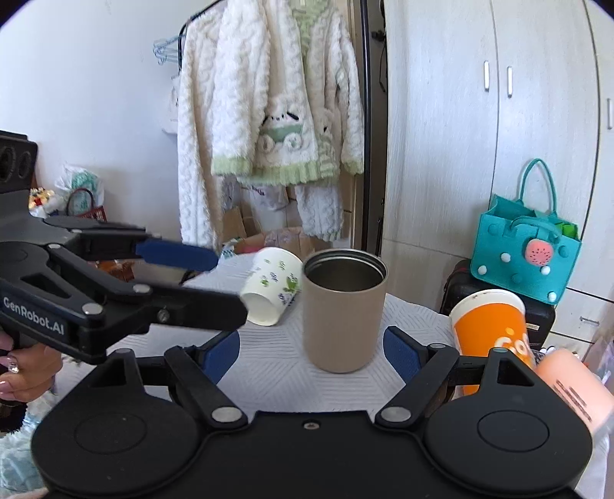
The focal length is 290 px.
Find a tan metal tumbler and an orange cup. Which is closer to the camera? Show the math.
Tan metal tumbler: at (344, 283), depth ≈ 26.6 cm
Orange cup: at (487, 319), depth ≈ 22.8 cm
Comparison: 22.8 < 26.6
Answer: orange cup
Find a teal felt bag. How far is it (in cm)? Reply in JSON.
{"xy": [525, 251], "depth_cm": 54.7}
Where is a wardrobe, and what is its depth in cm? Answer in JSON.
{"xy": [493, 85], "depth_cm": 57.4}
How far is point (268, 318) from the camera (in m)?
0.328
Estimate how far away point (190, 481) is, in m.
0.035
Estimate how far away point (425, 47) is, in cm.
62.5
